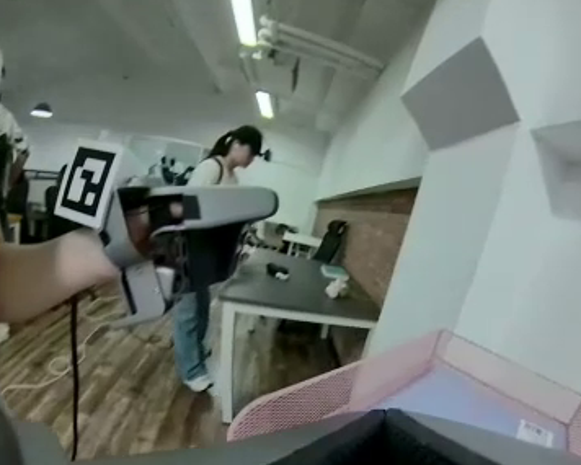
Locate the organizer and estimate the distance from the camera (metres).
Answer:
(296, 400), 0.159 metres

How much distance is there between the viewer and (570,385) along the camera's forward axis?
20.7 cm

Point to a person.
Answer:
(193,332)

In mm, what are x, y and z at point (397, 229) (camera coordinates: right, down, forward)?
(598, -35, 1333)

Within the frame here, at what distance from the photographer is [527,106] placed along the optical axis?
14.18 inches

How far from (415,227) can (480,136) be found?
35.0 centimetres

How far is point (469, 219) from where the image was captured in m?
0.472

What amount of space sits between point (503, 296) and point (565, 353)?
0.638ft

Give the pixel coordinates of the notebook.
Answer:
[456,400]

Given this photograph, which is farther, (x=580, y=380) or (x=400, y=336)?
(x=400, y=336)

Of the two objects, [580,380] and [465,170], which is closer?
[580,380]

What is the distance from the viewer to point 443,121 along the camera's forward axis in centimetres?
63.0

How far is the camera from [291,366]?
184.2 cm

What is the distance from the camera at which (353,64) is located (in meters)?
2.541

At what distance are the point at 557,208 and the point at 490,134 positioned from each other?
25.1cm

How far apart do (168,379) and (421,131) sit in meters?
1.981

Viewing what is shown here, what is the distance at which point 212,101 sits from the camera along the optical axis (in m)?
5.518

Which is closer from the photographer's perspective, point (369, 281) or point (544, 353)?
point (544, 353)

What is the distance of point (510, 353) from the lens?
387 millimetres

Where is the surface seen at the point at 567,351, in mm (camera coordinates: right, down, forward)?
(538, 221, 244)
